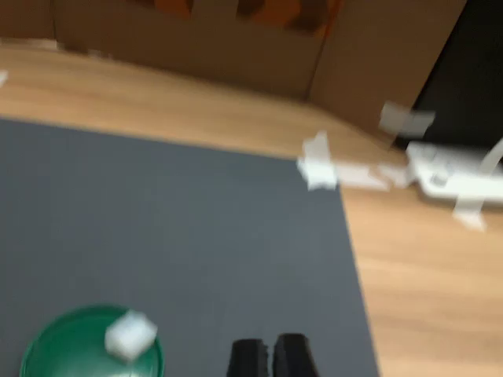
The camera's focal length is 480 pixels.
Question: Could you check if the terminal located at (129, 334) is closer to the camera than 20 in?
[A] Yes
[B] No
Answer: [A] Yes

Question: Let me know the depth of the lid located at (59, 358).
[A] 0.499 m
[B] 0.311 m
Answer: [B] 0.311 m

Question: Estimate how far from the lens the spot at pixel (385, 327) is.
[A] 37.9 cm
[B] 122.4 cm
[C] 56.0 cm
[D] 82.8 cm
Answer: [A] 37.9 cm

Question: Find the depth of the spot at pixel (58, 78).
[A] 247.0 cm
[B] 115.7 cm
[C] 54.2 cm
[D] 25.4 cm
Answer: [C] 54.2 cm

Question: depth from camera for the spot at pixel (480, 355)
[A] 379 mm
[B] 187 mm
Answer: [A] 379 mm

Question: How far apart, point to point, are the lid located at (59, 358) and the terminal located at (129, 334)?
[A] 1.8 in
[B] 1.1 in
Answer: [A] 1.8 in

